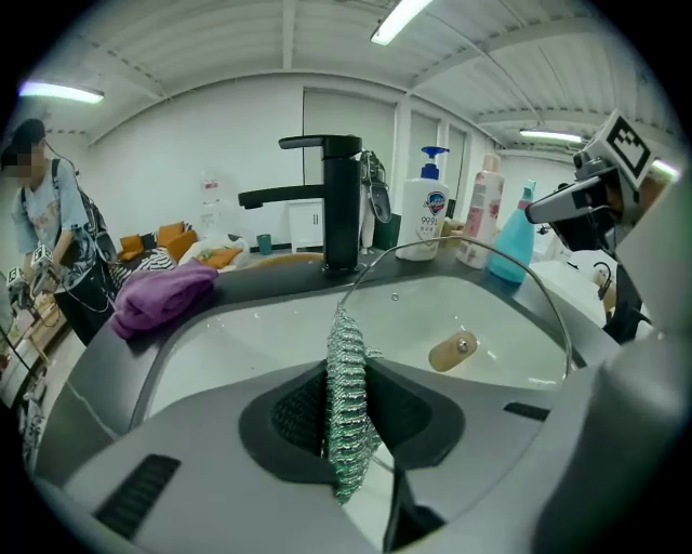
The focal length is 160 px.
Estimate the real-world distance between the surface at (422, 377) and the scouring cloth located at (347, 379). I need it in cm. They're about 3.7 cm apart.
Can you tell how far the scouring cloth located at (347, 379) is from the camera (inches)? Roughly 2.9 in from the viewpoint.
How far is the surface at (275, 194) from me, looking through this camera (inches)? Approximately 6.3 in.
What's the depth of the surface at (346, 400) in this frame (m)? 0.068 m, roughly.
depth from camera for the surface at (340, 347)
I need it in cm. 8.5 cm from the camera.
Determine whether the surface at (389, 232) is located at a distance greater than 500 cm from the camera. no
